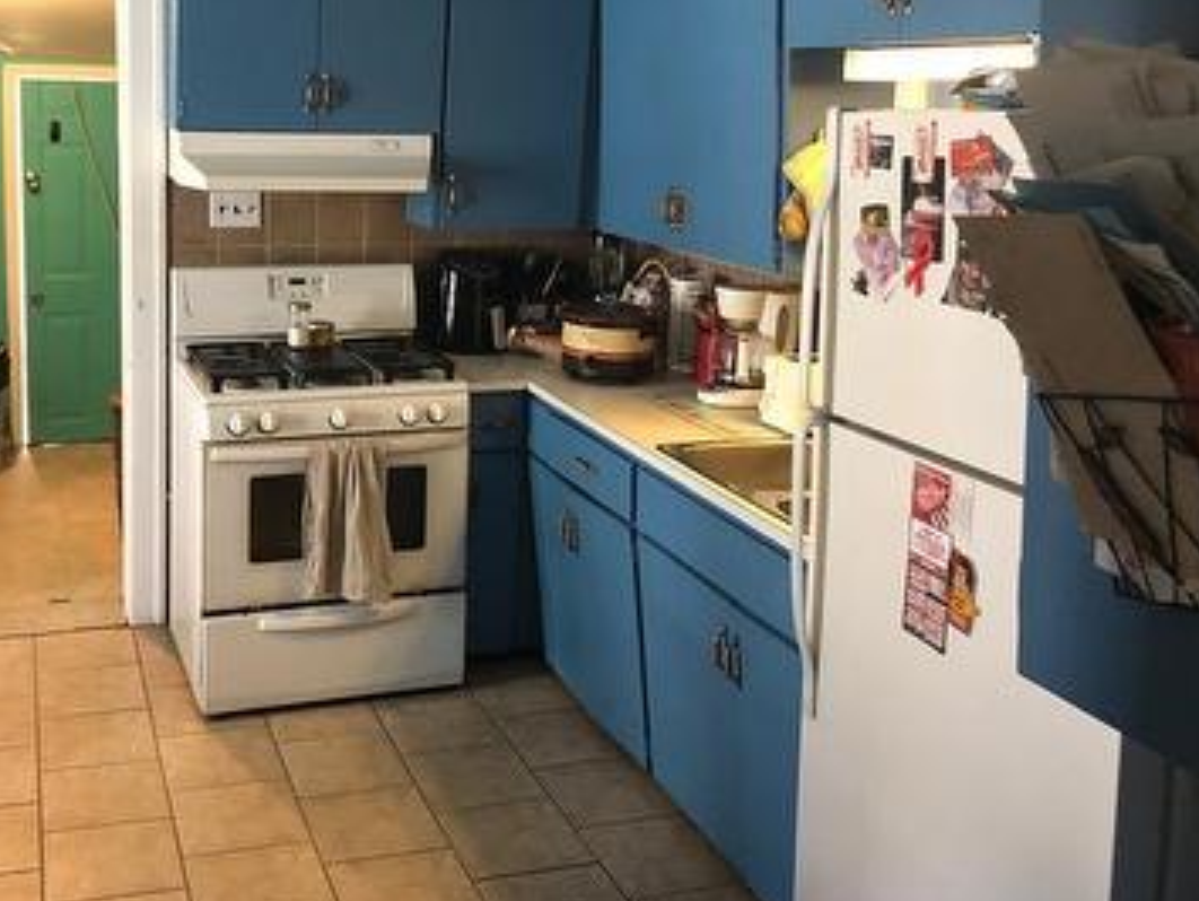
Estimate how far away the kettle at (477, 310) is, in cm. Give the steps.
Endpoints: (472, 254), (472, 354)
Real size: about 30.3 cm
Apparent size = 354 - 254 = 100 px
Focal length: about 1470 px
Depth = focal length * real size / apparent size = 1470 * 30.3 / 100 = 445.4 cm
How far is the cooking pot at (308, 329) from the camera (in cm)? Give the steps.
Endpoints: (304, 300), (304, 351)
Real size: about 14.6 cm
Apparent size = 351 - 300 = 51 px
Depth = focal length * real size / apparent size = 1470 * 14.6 / 51 = 420.8 cm
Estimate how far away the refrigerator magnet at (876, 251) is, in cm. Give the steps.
Endpoints: (879, 203), (875, 299)
Real size: about 15.3 cm
Apparent size = sqrt((879 - 875)^2 + (299 - 203)^2) = 96 px
Depth = focal length * real size / apparent size = 1470 * 15.3 / 96 = 234.3 cm
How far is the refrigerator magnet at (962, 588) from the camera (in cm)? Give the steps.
Endpoints: (958, 550), (965, 635)
Real size: about 12.7 cm
Apparent size = sqrt((965 - 958)^2 + (635 - 550)^2) = 85 px
Depth = focal length * real size / apparent size = 1470 * 12.7 / 85 = 219.6 cm
